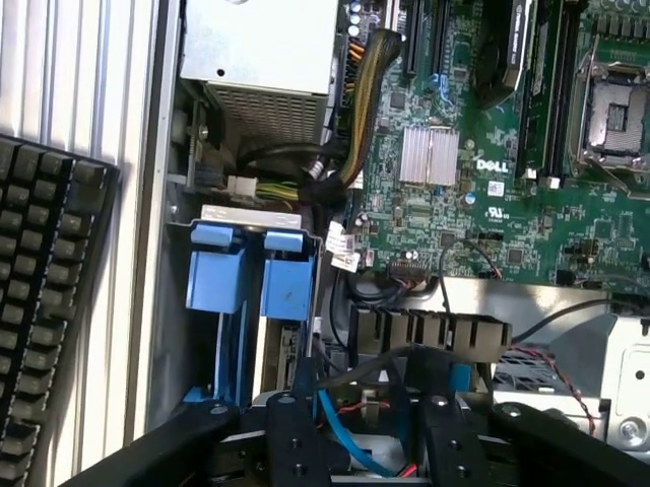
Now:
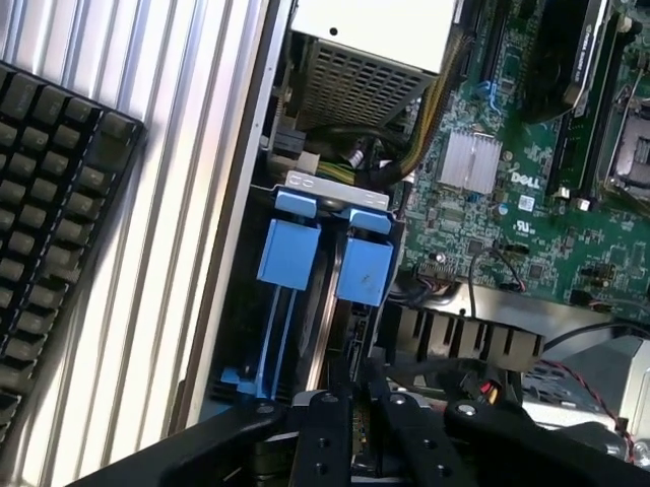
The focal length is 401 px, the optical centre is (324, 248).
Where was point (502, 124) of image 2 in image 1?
[459, 113]
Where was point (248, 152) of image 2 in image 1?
[154, 198]
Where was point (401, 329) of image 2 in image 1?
[360, 332]
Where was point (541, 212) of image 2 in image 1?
[513, 196]
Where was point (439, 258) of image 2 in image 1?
[409, 255]
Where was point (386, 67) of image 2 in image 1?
[280, 95]
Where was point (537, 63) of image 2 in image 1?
[483, 48]
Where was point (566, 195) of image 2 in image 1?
[532, 176]
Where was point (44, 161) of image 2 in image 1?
[28, 214]
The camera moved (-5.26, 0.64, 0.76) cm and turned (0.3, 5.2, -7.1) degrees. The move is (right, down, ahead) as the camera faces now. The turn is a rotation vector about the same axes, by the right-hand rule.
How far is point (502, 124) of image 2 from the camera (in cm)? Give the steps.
In image 1: (459, 113)
Lens distortion: small
Without the rotation = (459, 113) rotated by (-0.3, -5.2, 7.1) degrees = (434, 134)
Shift in x = 434 - 502 = -68 px
Pixels from centre = 434 - 324 = 110 px
Depth = (focal length · move right - pixels from centre · move ahead) / shift = (401 · (-5.26) - 110 · 0.76) / (-68) = (-2109.26 - 83.6) / (-68) = -2192.86 / (-68) = 32.2 cm
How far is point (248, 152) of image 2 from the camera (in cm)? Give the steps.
In image 1: (154, 198)
Lens distortion: small
Without the rotation = (154, 198) rotated by (-0.3, -5.2, 7.1) degrees = (117, 174)
Shift in x = 117 - 248 = -131 px
Pixels from centre = 117 - 324 = -207 px
Depth = (focal length · move right - pixels from centre · move ahead) / shift = (401 · (-5.26) - (-207) · 0.76) / (-131) = (-2109.26 - (-157.32)) / (-131) = -1951.94 / (-131) = 14.9 cm
